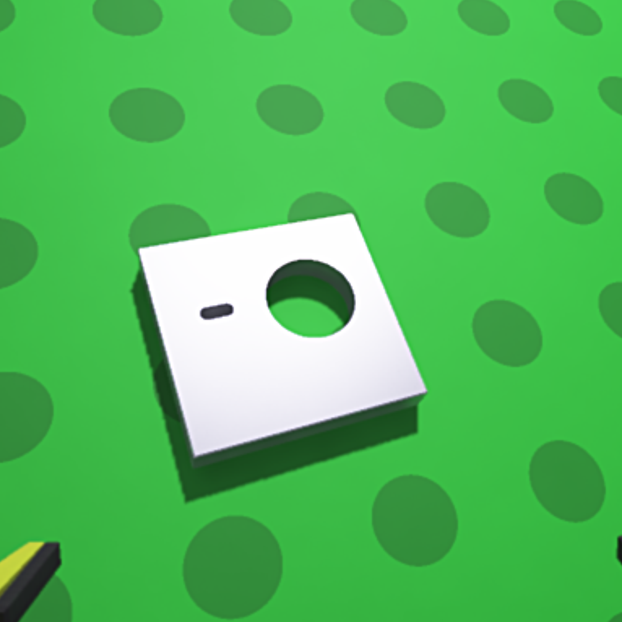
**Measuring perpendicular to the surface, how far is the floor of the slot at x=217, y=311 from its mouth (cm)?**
0.5

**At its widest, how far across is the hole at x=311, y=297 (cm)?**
3.2

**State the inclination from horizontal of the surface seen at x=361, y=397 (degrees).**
0

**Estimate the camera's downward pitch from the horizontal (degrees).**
60

